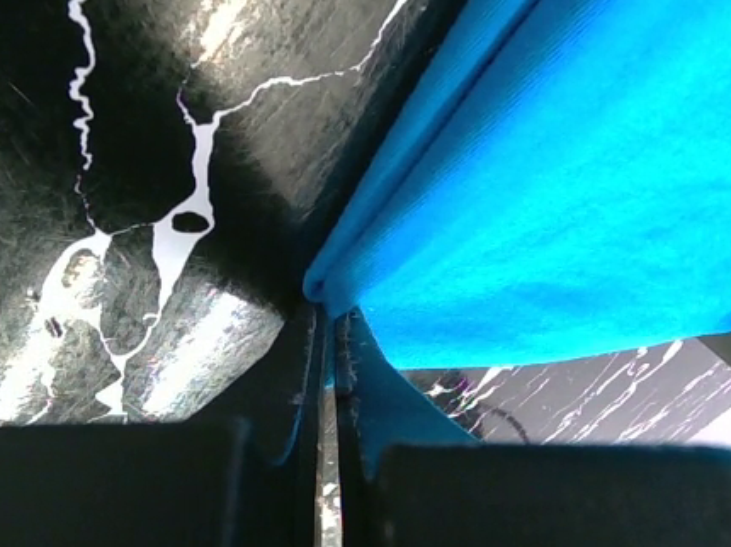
I'm trying to figure out how much farther back the point at <451, 43> is than the point at <36, 116>. Any idea? (in cm) Reply in plain English. -> By about 2.6 centimetres.
hey which is further back, the point at <124, 316> or the point at <634, 367>
Reply in plain English. -> That's the point at <634, 367>.
the depth at the point at <407, 55>? (in cm) Reply in plain English. -> I'd estimate 10.9 centimetres.
